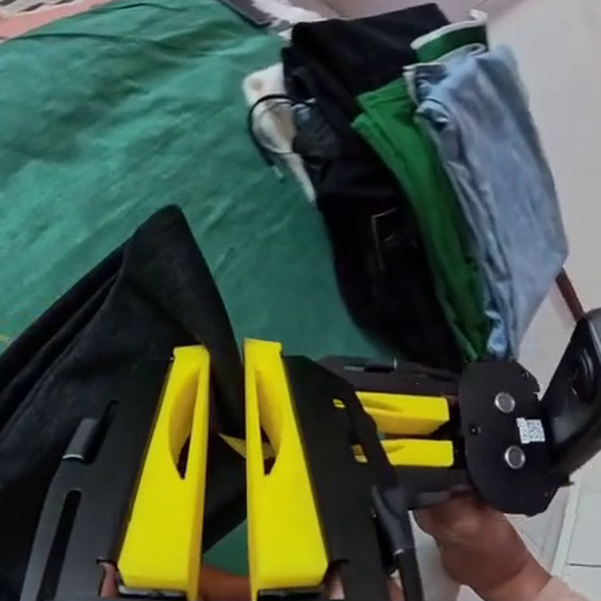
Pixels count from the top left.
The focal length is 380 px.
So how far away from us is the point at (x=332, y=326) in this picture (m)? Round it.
0.60 m

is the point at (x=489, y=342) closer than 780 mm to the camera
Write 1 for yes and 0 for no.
1

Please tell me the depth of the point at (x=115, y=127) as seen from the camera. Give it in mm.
495 mm

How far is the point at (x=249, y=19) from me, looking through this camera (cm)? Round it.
75 cm

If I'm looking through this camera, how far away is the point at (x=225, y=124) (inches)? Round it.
24 in

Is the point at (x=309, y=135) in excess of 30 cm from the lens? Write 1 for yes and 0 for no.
1

